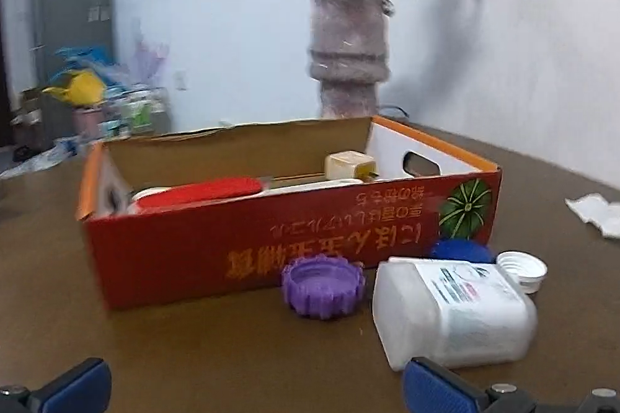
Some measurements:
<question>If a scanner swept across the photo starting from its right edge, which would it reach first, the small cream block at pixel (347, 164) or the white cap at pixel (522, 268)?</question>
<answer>the white cap</answer>
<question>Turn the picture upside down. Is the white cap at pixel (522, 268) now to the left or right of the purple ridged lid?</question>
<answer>left</answer>
